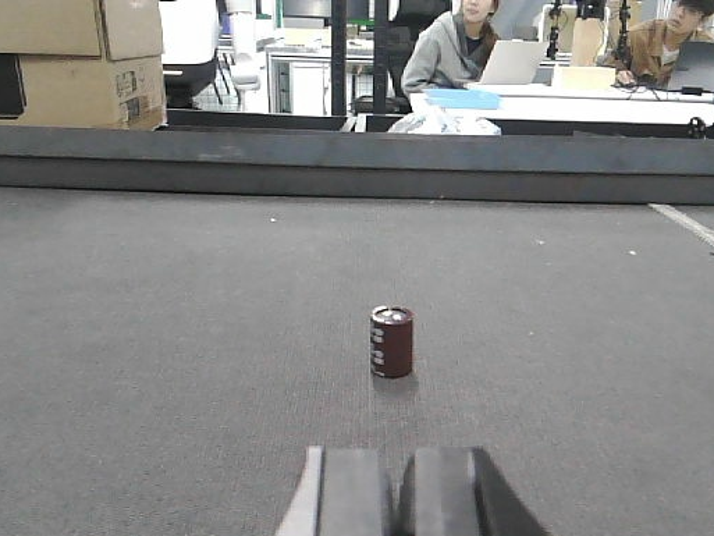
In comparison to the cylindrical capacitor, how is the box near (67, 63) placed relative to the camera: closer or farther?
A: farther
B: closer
A
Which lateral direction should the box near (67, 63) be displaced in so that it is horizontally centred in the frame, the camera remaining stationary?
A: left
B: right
B
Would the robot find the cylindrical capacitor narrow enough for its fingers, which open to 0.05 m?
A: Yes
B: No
A
